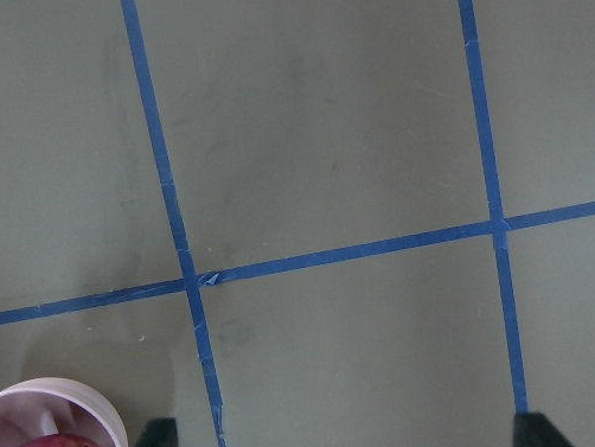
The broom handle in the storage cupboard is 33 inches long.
If I'm looking through this camera, how far away is the bowl at column 26, row 419 (m)? 0.415
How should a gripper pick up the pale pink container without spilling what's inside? Grip it gently by the rim and keep it level as you lift.
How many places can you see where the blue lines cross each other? There are two places where the blue lines cross.
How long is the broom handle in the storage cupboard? The broom handle is 33 inches long.
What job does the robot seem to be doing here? Possibly moving an object to or from a container
How far is pixel column 542, row 272 from where the picture was taken (m)? 0.413
